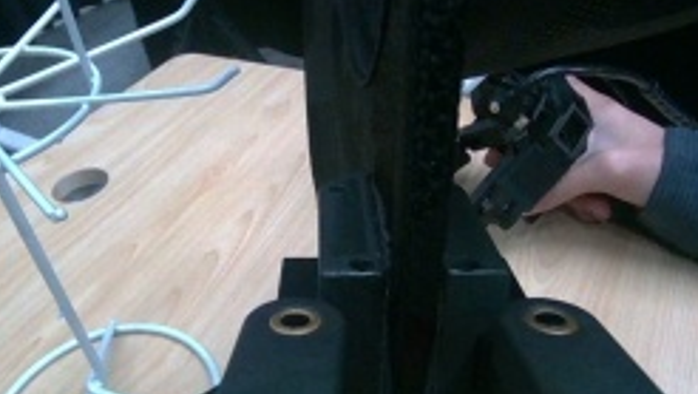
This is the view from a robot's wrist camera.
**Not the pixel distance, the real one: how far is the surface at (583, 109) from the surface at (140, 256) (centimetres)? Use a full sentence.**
Measured in 3D, the distance from the surface at (583, 109) to the surface at (140, 256) is 33.0 cm.

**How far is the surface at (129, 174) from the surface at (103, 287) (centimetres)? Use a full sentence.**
As the crow flies, the surface at (129, 174) to the surface at (103, 287) is 14.4 cm.

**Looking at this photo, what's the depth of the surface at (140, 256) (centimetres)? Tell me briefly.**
The surface at (140, 256) is at a depth of 46.3 cm.

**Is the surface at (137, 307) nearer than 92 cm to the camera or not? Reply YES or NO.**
YES

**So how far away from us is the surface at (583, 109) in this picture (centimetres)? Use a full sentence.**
The surface at (583, 109) lies at roughly 39.7 cm from the camera.

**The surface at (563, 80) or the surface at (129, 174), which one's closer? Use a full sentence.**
In the comparison between the surface at (129, 174) and the surface at (563, 80), the closer to the camera is the surface at (563, 80).

